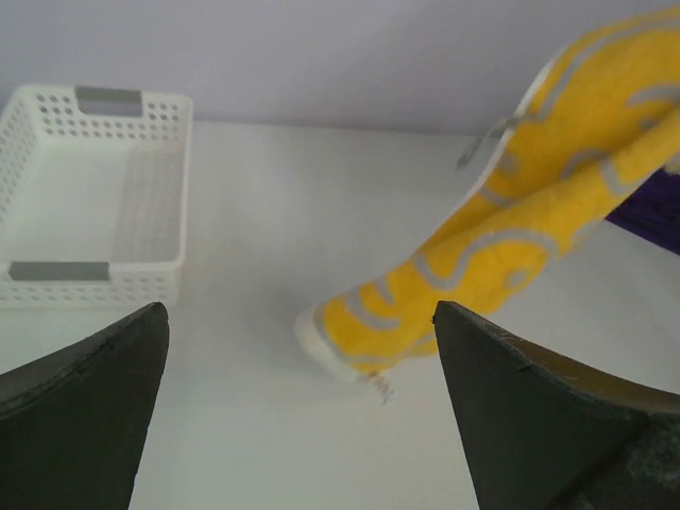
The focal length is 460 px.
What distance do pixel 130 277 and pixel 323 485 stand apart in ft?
0.827

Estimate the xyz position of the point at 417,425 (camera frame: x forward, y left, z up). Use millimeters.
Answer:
(441, -73, -163)

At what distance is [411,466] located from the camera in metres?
0.415

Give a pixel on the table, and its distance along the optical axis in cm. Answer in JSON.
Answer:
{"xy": [300, 436], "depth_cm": 40.8}

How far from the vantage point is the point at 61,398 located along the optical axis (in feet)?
0.263

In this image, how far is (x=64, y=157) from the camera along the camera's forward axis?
56.1 cm

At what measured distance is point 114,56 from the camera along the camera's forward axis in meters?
0.587

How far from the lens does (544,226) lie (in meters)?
0.290

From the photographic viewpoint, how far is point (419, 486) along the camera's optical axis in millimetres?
405

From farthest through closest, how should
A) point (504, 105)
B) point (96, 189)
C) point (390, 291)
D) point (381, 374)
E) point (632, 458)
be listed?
point (504, 105), point (96, 189), point (381, 374), point (390, 291), point (632, 458)

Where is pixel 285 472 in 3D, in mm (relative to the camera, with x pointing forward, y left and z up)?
(385, 47, -186)

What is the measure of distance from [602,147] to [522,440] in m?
0.261

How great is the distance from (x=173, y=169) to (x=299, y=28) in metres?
0.256

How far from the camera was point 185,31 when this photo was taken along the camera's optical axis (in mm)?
584

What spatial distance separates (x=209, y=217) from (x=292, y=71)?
0.261 meters

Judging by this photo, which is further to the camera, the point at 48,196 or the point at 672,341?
the point at 672,341

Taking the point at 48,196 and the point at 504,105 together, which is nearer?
the point at 48,196

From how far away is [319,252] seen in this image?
0.557 metres
